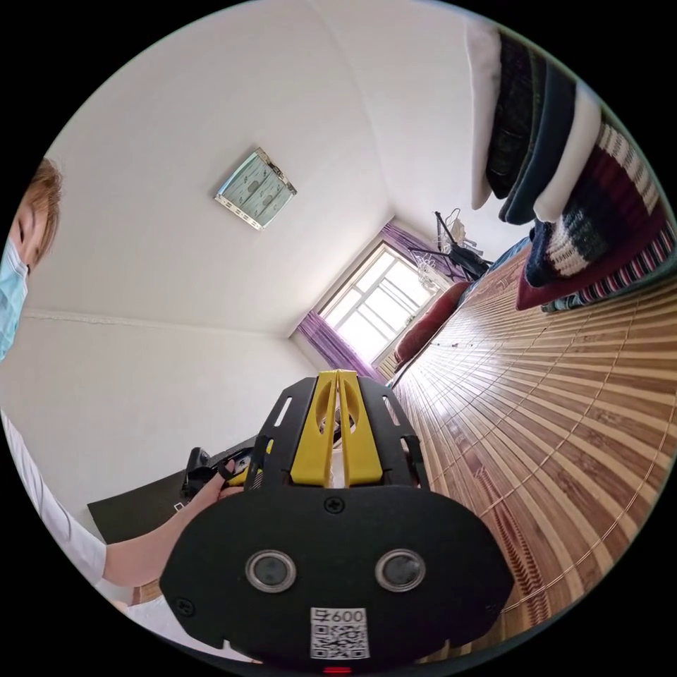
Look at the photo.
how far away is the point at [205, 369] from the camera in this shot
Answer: 2.35 m
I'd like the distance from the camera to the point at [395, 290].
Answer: 4.01 m
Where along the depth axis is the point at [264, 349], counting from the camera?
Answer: 3.70 m
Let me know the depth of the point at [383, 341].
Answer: 4.18 m
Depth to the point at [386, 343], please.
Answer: 4.15 m
